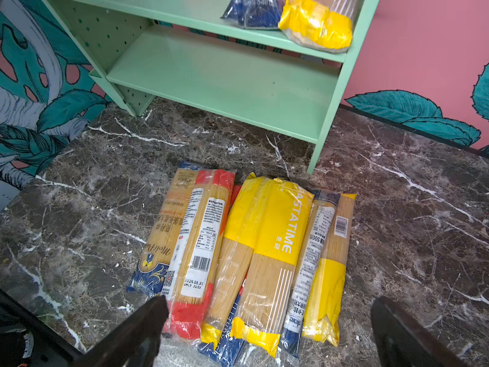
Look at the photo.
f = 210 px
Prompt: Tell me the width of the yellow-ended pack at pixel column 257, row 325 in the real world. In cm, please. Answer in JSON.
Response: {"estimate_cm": 7.5}

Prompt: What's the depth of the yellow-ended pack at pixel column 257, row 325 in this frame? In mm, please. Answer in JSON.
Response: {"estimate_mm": 310}

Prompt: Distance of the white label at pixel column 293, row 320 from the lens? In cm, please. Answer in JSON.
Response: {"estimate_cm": 32.9}

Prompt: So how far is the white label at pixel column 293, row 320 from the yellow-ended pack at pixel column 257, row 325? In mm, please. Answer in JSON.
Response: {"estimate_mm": 61}

